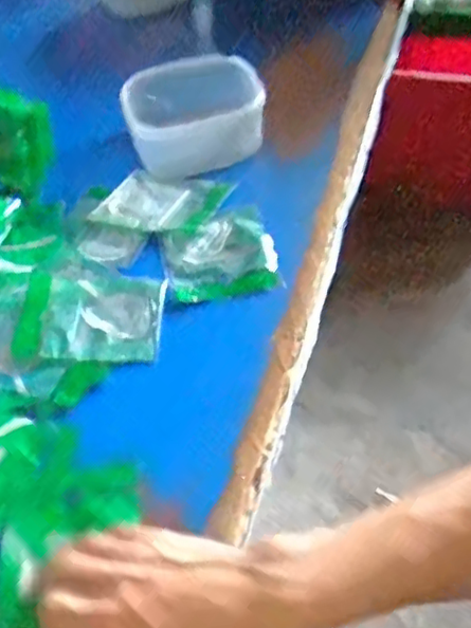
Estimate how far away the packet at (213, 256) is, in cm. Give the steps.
Edge pixels: (163, 266), (274, 244)
Physical span ≈ 11.5 cm
Span in pixels = √((274 − 163)² + (266 − 244)²) = 113 px
Focal length ≈ 670 px
Depth = focal length × physical span / span in pixels = 670 × 11.5 / 113 = 68.2 cm
